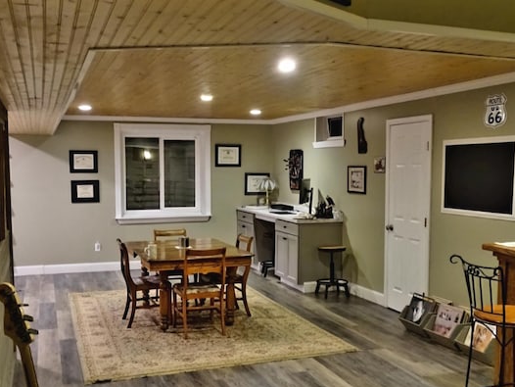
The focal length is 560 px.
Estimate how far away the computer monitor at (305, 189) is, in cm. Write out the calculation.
Opposite edges: (306, 178), (303, 203)
Real span ~ 36.3 cm
Span in the image = sqrt((306 - 303)**2 + (203 - 178)**2) = 25 px
Distance from the camera = focal length * real span / span in the image = 560 * 36.3 / 25 = 813.1 cm
